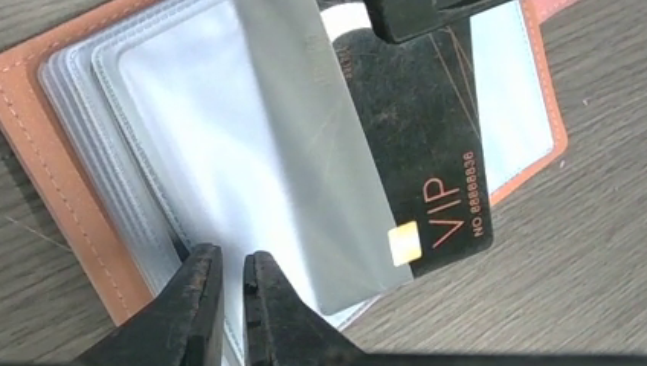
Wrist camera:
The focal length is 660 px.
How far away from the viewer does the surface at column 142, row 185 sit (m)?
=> approx. 0.142m
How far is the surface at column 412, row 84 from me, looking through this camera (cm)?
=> approx. 17.1cm
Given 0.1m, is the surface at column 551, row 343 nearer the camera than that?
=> no
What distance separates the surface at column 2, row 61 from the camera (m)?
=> approx. 0.131m
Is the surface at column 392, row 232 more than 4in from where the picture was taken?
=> yes
